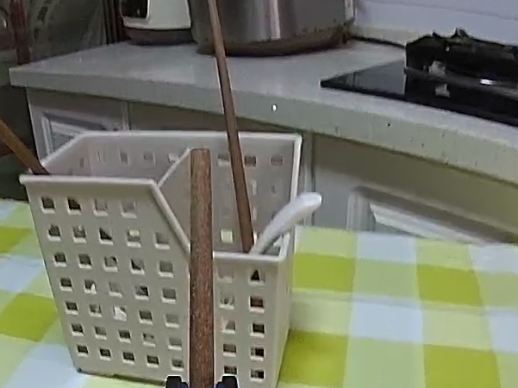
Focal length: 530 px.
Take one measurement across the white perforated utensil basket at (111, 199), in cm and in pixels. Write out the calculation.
Actual span ≈ 16.2 cm
Edges: (158, 132), (158, 381)
Span in the image = 381 - 132 = 249 px
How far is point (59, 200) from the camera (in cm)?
28.9
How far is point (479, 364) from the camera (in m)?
0.34
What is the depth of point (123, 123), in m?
0.93
